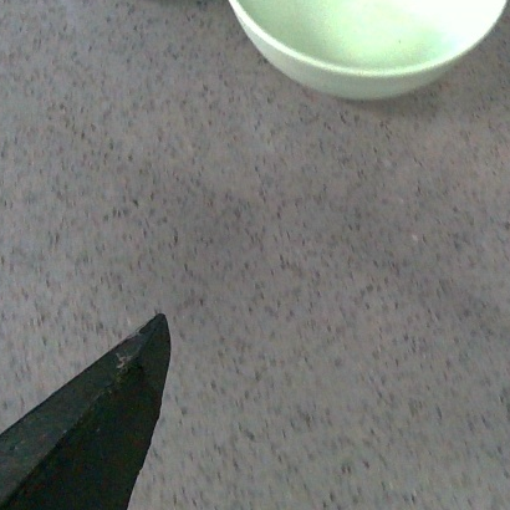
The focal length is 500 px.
Q: In a straight line, how far is the green bowl near [362, 5] from the fingertips? Measure in meters.
A: It's 0.229 metres.
